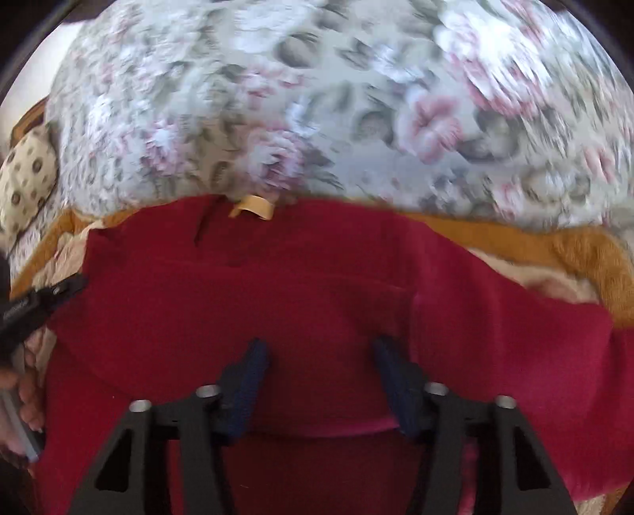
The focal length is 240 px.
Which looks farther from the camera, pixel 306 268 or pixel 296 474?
pixel 306 268

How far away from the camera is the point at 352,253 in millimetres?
168

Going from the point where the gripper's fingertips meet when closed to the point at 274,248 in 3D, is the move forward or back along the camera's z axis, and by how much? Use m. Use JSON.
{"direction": "forward", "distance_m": 0.057}

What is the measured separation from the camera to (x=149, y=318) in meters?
0.148

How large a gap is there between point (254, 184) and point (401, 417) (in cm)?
24.1

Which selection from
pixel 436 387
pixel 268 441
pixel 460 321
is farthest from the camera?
pixel 460 321

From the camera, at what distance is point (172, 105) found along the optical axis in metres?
0.197

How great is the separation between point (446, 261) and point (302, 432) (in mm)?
132

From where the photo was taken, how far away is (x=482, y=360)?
0.324 feet

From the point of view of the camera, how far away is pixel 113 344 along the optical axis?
0.451ft

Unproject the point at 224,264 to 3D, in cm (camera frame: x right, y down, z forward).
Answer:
(-7.4, -1.3, 18.3)

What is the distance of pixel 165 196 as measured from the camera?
0.904 feet

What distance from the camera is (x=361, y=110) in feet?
0.551

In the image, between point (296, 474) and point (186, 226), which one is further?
point (186, 226)

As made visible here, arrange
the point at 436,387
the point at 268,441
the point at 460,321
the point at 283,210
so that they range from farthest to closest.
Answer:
the point at 283,210, the point at 460,321, the point at 268,441, the point at 436,387

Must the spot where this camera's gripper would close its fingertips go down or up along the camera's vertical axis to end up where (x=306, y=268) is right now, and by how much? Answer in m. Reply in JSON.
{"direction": "up", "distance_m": 0.045}

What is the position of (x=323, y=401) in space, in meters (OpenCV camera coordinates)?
(0.002, 0.056, 0.104)

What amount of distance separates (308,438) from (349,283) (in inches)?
3.45

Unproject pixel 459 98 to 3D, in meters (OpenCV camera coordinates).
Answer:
(0.117, -0.152, 0.135)

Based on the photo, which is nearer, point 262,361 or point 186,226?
point 262,361

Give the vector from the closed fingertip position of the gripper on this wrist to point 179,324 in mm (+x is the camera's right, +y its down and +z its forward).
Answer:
(-93, -8, 11)

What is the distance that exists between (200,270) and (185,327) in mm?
46

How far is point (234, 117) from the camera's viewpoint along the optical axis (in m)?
0.195

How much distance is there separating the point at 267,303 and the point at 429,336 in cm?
9.2

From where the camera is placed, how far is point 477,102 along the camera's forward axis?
0.430ft

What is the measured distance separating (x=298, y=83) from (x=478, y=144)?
166 mm

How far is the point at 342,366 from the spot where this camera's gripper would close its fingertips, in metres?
0.020
